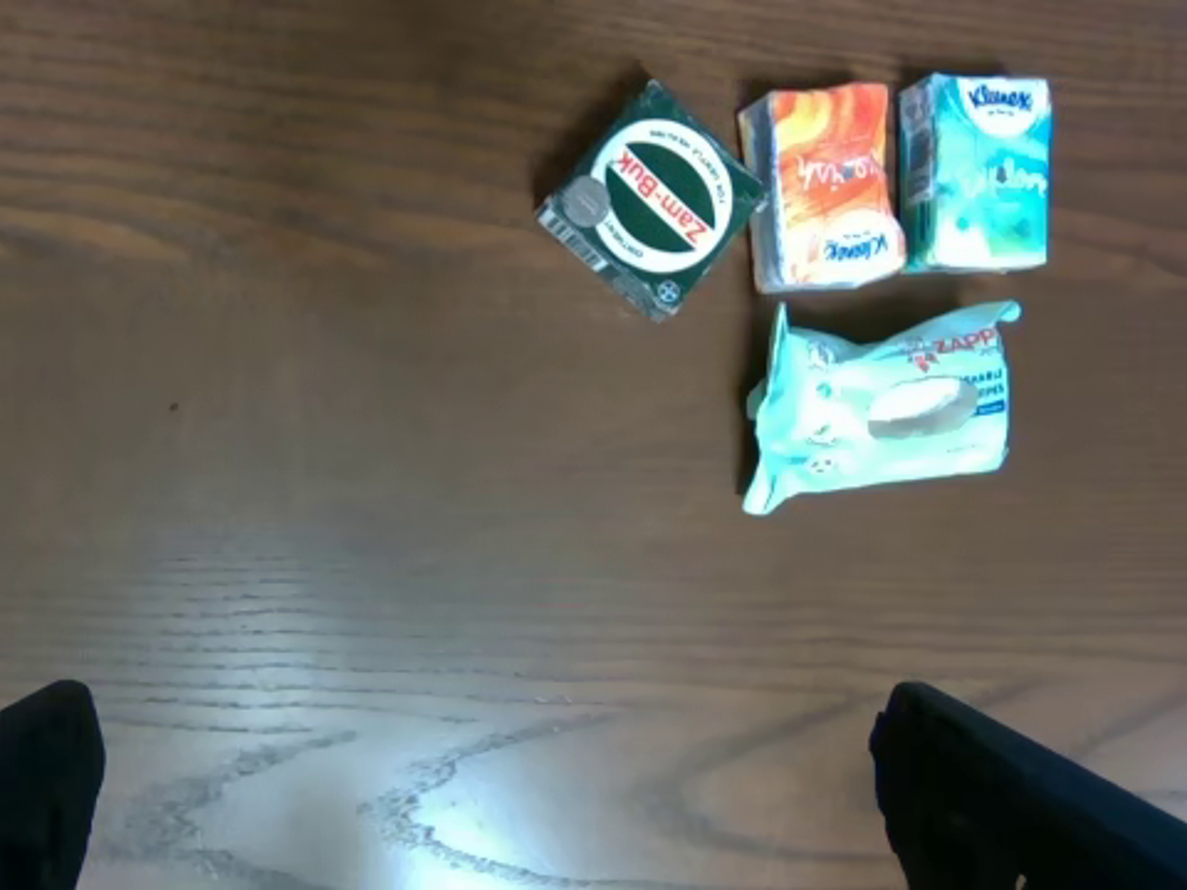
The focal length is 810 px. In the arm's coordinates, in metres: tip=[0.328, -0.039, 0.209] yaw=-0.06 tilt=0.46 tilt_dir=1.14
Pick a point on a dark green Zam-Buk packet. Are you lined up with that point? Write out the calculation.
Dark green Zam-Buk packet: at (659, 199)
Where the gripper would land: (377, 518)
Gap right in the picture ≈ 0.102 m
Gap up in the picture ≈ 0.120 m
Picture right, in the arm's axes = (cos(yaw), sin(yaw)) = (cos(-0.06), sin(-0.06)) = (0.998, -0.060)
Picture up, in the arm's axes = (-sin(yaw), cos(yaw)) = (0.060, 0.998)
Move = gap right * picture right + gap up * picture up = 0.102 * (0.998, -0.060) + 0.120 * (0.060, 0.998) = (0.109, 0.114) m
New position = tip + move = (0.328, -0.039) + (0.109, 0.114) = (0.437, 0.075) m
Distance to move = sqrt(0.109^2 + 0.114^2) = 0.158 m
Lined up (within 0.02 m)? 0.158 >= 0.02, so no
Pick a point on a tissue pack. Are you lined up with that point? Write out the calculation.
Tissue pack: at (973, 119)
Where the gripper would land: (377, 518)
Gap right in the picture ≈ 0.226 m
Gap up in the picture ≈ 0.156 m
Picture right, in the arm's axes = (cos(yaw), sin(yaw)) = (cos(-0.06), sin(-0.06)) = (0.998, -0.060)
Picture up, in the arm's axes = (-sin(yaw), cos(yaw)) = (0.060, 0.998)
Move = gap right * picture right + gap up * picture up = 0.226 * (0.998, -0.060) + 0.156 * (0.060, 0.998) = (0.235, 0.142) m
New position = tip + move = (0.328, -0.039) + (0.235, 0.142) = (0.563, 0.103) m
Distance to move = sqrt(0.235^2 + 0.142^2) = 0.275 m
Lined up (within 0.02 m)? 0.275 >= 0.02, so no
